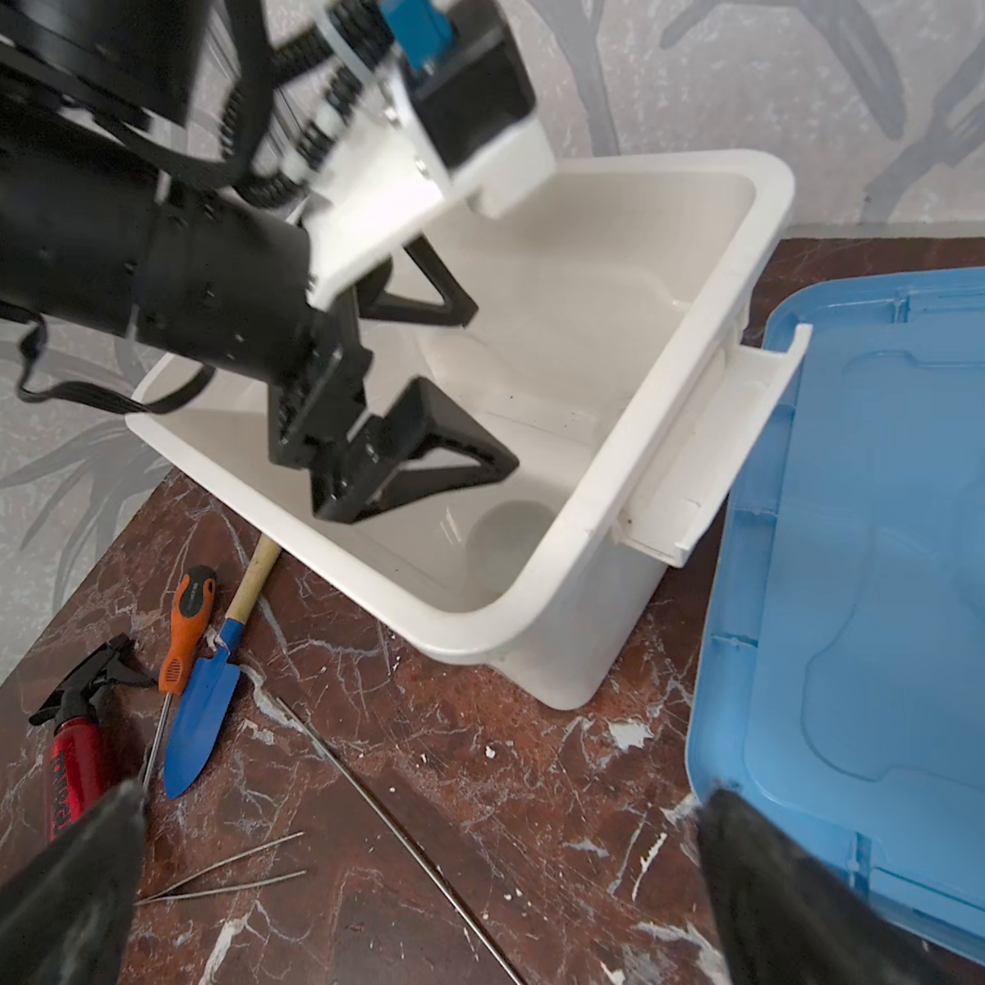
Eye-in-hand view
### quick one: does the blue lid at pixel (961, 675) move right or left to get to the white bin at pixel (660, 422)? Format: JSON
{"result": "left"}

### If the robot picked up the blue lid at pixel (961, 675) and carried it over to the white bin at pixel (660, 422), would it move up or down in the image? Format: JSON
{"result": "up"}

